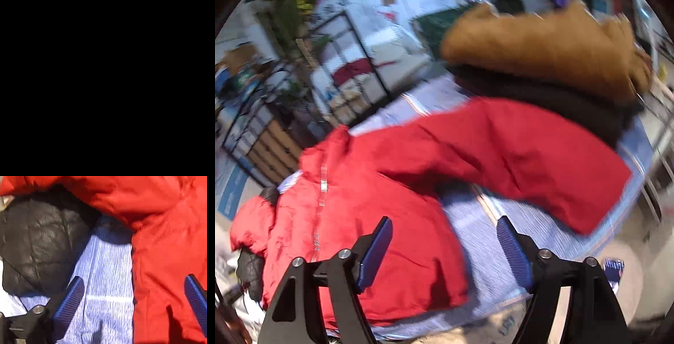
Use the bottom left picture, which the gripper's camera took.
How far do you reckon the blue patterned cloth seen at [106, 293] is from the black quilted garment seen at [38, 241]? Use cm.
14.4

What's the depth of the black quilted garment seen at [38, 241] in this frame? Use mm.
258

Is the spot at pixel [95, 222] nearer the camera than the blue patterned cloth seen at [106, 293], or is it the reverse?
blue patterned cloth seen at [106, 293]

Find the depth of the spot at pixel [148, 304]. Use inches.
7.4

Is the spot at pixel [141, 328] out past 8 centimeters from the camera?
Yes

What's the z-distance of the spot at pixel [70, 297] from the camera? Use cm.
9.7

